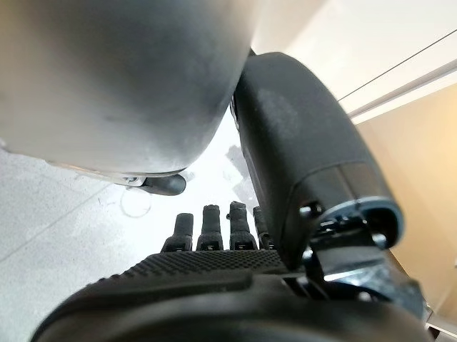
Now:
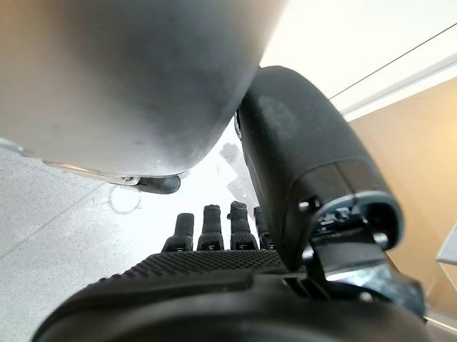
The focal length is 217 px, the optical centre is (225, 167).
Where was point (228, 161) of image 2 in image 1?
[234, 163]
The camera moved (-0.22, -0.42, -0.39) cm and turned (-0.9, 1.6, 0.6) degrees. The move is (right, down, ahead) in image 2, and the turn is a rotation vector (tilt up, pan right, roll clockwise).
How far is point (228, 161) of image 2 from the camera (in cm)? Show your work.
In image 1: (234, 163)
Lens distortion: small
Corrected for the turn = (234, 163) rotated by (0.9, -1.6, -0.6) degrees = (228, 160)
Parallax in y = 160 - 161 = -1 px, too small to triangulate
Depth ≈ 75.6 cm
